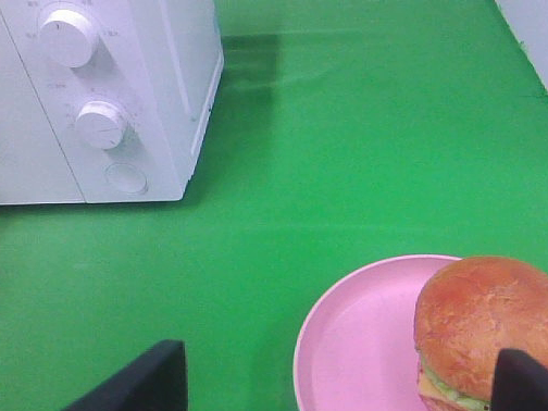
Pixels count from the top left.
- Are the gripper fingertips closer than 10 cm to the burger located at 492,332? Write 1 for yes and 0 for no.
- 0
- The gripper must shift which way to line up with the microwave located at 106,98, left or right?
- Left
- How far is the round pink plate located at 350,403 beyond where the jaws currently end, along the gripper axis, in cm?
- 21.3 cm
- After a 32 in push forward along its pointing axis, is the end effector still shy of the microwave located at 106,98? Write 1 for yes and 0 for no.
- 0
